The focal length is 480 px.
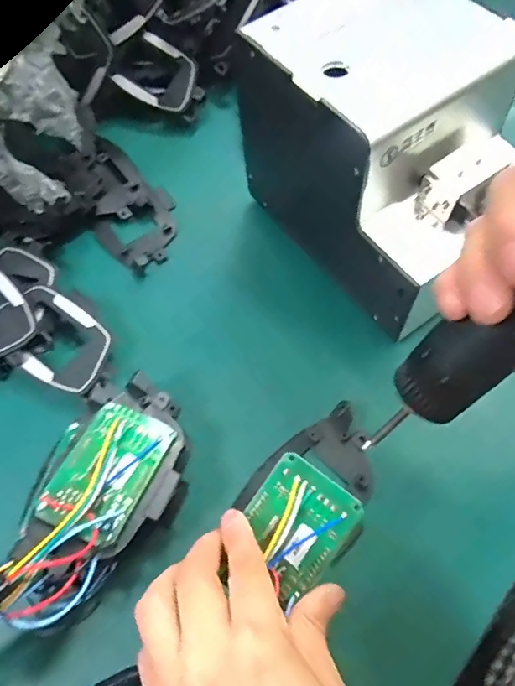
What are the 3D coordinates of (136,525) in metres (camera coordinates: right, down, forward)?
(-0.068, 0.102, 0.269)

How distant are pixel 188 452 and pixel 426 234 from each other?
0.208 metres

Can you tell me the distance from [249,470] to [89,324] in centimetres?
15.8

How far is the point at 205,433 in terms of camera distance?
1.084 feet

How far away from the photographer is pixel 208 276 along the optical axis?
383 millimetres

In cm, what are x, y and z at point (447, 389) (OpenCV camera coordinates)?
(7.7, 1.9, 19.6)

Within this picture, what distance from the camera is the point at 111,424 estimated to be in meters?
0.295

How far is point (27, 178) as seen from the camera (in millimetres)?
359

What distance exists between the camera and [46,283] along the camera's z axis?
372 millimetres

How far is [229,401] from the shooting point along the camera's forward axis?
34.0cm

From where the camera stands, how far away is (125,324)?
36.8 centimetres

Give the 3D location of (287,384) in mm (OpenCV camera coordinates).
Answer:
(21, 30, 343)

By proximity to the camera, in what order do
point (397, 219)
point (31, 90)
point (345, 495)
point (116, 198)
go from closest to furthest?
point (345, 495)
point (397, 219)
point (31, 90)
point (116, 198)

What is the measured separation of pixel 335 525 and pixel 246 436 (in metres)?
0.101

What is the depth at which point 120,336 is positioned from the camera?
0.361 m

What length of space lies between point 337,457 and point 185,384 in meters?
0.116

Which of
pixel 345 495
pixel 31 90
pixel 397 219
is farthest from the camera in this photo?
pixel 31 90

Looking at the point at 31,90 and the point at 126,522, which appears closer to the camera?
the point at 126,522

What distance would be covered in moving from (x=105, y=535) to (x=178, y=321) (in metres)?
0.162

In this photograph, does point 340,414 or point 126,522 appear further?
point 340,414

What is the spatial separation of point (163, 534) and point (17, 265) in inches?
9.27

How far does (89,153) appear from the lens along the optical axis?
43.2 cm

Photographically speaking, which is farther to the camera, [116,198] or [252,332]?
[116,198]
